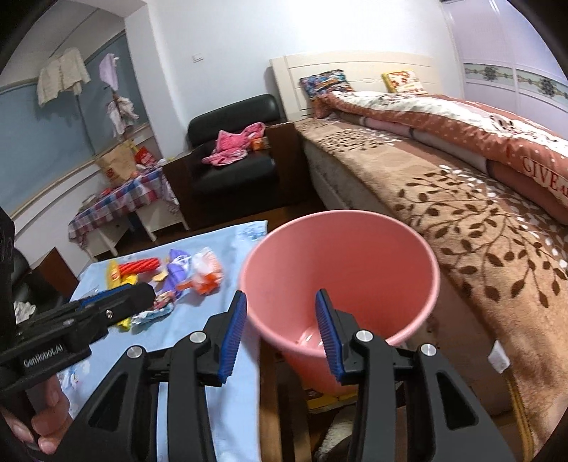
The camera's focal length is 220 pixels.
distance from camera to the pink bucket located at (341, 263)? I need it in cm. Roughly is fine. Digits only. 34
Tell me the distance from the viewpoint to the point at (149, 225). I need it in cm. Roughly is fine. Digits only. 155
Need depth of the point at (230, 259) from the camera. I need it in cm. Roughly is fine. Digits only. 33
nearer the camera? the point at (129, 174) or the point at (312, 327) point at (312, 327)
